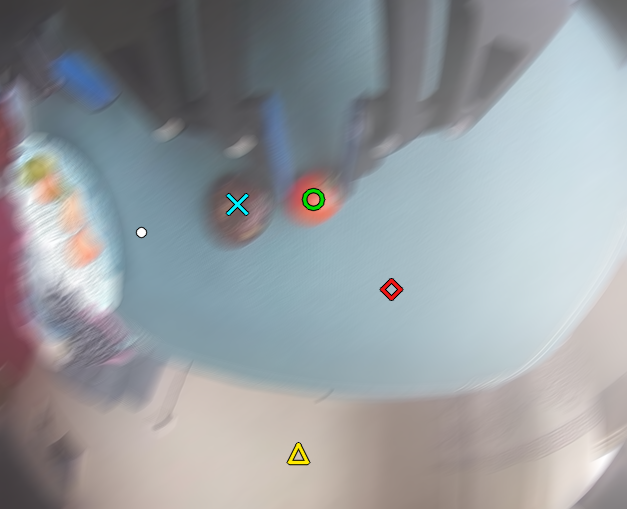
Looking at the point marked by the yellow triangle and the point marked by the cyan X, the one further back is the point marked by the yellow triangle.
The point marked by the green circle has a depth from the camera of 12cm.
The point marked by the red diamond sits 18cm from the camera.
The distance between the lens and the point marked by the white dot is 18cm.
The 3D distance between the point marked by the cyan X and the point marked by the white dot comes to 14cm.
